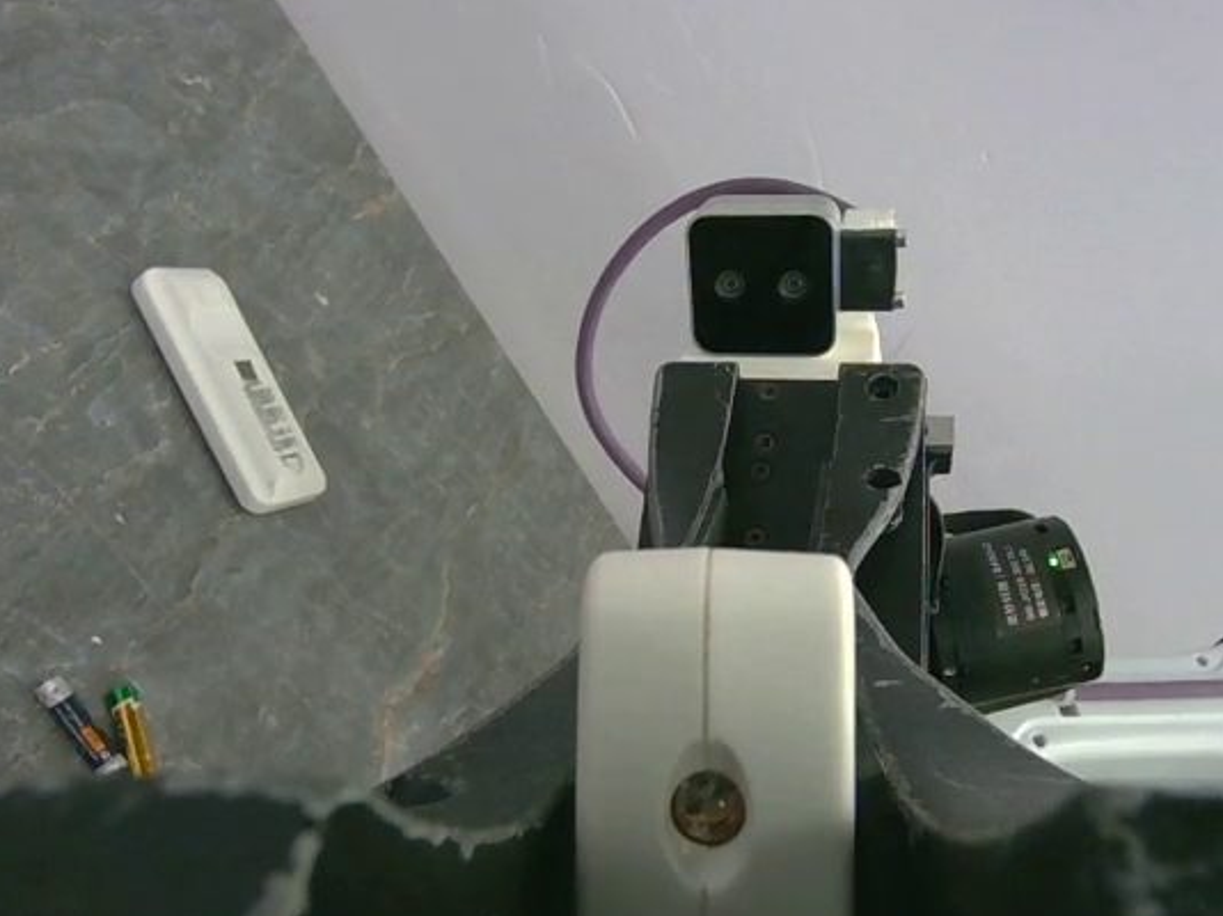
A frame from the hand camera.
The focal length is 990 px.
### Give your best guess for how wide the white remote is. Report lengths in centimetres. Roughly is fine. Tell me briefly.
Looks like 4 cm.

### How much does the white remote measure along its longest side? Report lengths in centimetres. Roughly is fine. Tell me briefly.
It's about 13 cm long.

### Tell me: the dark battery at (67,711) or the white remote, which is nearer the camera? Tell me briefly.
That would be the dark battery.

